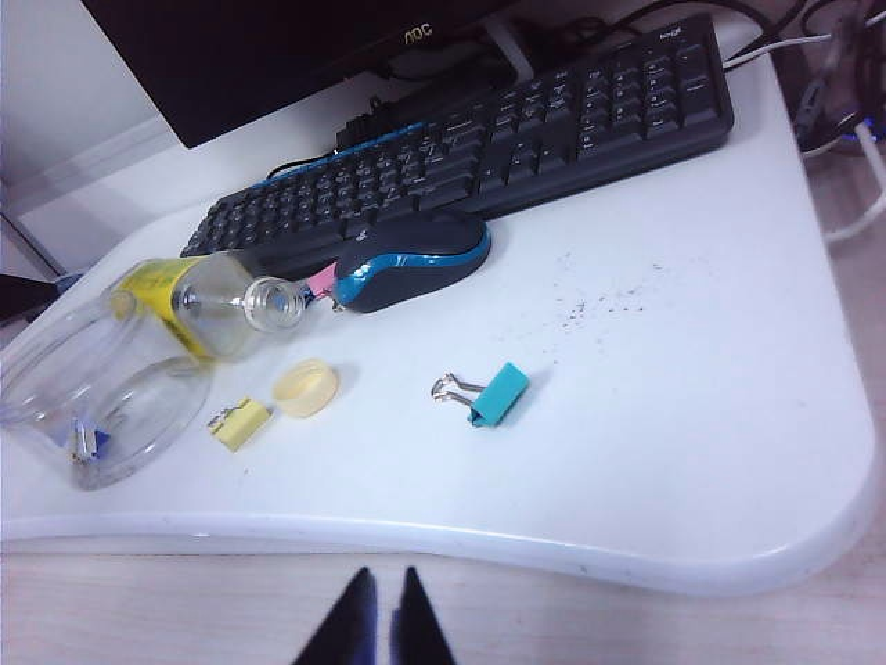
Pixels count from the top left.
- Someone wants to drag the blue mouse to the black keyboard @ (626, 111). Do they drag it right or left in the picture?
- right
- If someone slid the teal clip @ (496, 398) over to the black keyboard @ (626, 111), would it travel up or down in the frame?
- up
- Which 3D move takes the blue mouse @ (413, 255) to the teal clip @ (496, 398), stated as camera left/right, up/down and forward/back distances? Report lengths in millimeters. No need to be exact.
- right by 38 mm; down by 67 mm; back by 97 mm
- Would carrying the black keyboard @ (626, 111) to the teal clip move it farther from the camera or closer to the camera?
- closer
